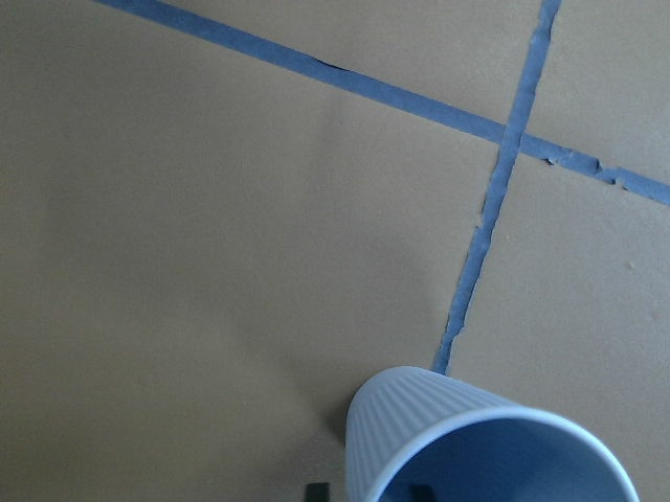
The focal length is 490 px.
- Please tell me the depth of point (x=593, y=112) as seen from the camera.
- 9.6 inches.
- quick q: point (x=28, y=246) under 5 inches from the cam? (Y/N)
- N.
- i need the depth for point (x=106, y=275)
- 8.6 inches.
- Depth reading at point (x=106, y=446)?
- 8.6 inches.
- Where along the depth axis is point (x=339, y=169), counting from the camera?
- 9.1 inches.
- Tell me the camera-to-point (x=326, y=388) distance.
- 9.0 inches.
